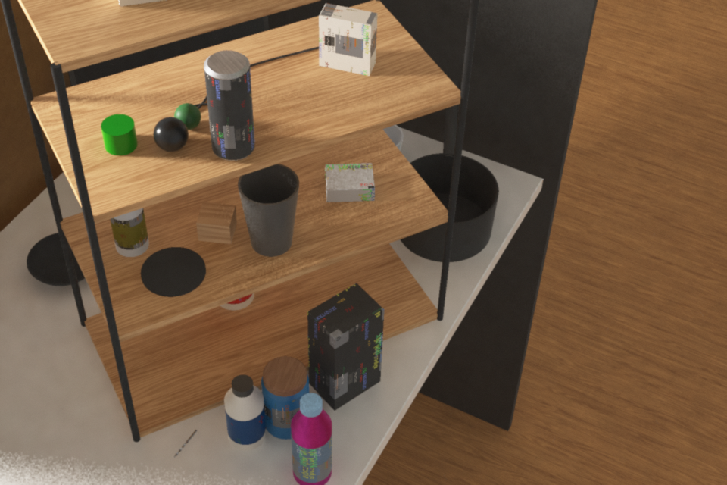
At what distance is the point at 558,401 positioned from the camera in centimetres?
282.6

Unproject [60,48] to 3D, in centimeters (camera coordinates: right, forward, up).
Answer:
(-31.5, 119.0, 20.1)

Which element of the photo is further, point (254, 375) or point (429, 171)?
point (429, 171)

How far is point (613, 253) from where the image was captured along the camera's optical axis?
10.413ft

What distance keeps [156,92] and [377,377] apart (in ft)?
1.80

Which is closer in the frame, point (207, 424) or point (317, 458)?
point (317, 458)

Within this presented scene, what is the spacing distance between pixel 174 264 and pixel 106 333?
0.27m

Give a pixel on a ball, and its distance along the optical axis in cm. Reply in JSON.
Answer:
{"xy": [170, 134], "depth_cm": 138.4}

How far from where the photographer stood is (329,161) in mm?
1738

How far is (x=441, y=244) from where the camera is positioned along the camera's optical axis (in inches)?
74.29

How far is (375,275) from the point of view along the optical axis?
1880 mm

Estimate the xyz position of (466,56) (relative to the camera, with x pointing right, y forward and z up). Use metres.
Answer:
(0.130, 1.452, 0.236)

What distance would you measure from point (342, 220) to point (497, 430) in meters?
1.26

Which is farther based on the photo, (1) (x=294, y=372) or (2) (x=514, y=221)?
(2) (x=514, y=221)

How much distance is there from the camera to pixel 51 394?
1.72 meters

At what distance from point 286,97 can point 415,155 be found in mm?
639

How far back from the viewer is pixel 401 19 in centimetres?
208.2

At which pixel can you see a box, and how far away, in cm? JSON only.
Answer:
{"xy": [347, 39], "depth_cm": 149.2}

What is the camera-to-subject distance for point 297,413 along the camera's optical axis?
5.039 feet
